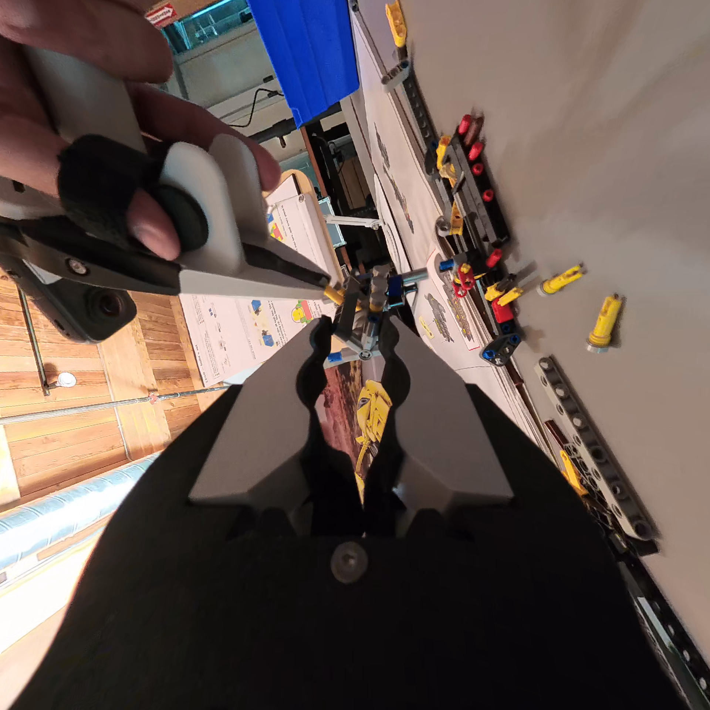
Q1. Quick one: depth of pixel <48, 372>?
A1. about 97.8 in

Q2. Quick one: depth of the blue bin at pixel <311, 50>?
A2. about 14.1 in

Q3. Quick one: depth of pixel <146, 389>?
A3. about 115.7 in

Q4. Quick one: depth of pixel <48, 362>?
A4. about 98.8 in

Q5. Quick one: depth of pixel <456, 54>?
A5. about 6.1 in

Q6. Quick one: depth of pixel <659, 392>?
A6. about 4.0 in

